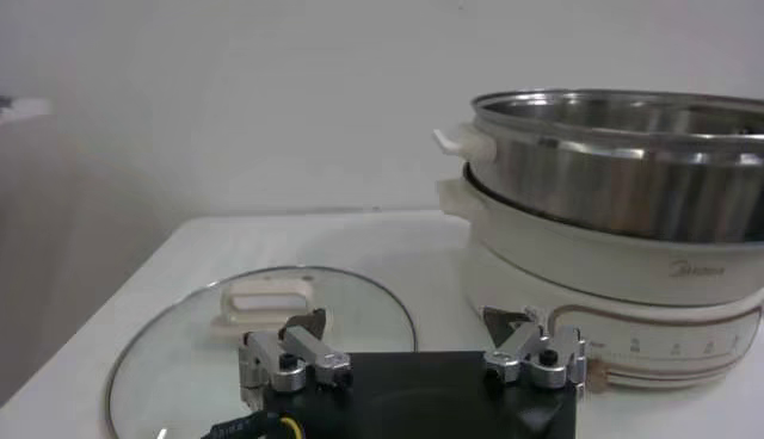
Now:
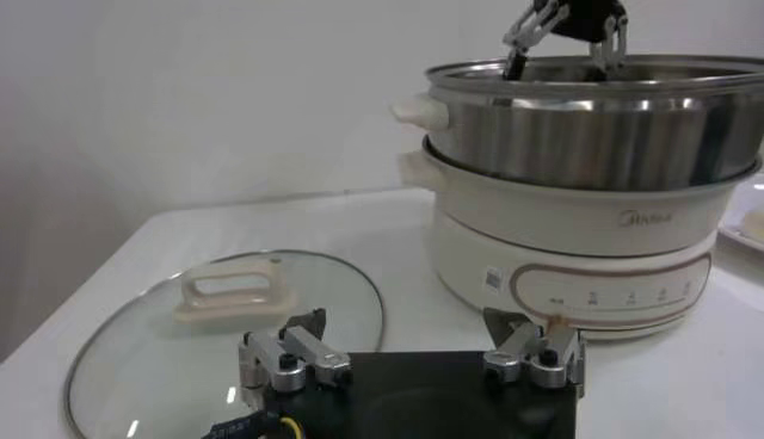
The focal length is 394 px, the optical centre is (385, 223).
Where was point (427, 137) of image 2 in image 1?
[468, 166]
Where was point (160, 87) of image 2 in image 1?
[206, 100]
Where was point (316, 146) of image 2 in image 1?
[352, 163]
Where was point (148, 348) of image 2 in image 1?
[184, 358]
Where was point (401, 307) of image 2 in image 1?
[432, 334]
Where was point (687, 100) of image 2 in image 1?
[745, 156]
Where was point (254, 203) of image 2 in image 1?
[287, 215]
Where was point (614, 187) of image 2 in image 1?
[663, 237]
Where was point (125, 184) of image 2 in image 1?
[166, 189]
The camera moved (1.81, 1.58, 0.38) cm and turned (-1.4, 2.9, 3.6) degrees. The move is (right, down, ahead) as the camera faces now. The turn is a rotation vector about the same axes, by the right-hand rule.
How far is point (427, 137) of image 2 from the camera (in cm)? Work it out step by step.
In image 1: (468, 166)
Lens distortion: small
With the camera's turn undone = (468, 166) rotated by (1.4, -2.9, -3.6) degrees = (444, 152)
Parallax in x = 444 - 427 = 17 px
Pixels from centre = 444 - 385 = 59 px
Depth = (focal length × move right - pixels from centre × move ahead) / parallax = (394 × 1.81 - 59 × 0.38) / 17 = (713.14 - 22.42) / 17 = 690.72 / 17 = 40.6 cm
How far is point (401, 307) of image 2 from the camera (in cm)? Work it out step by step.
In image 1: (432, 334)
Lens distortion: small
With the camera's turn undone = (432, 334) rotated by (1.4, -2.9, -3.6) degrees = (418, 321)
Parallax in x = 418 - 401 = 17 px
Pixels from centre = 418 - 385 = 33 px
Depth = (focal length × move right - pixels from centre × move ahead) / parallax = (394 × 1.81 - 33 × 0.38) / 17 = (713.14 - 12.54) / 17 = 700.6 / 17 = 41.2 cm
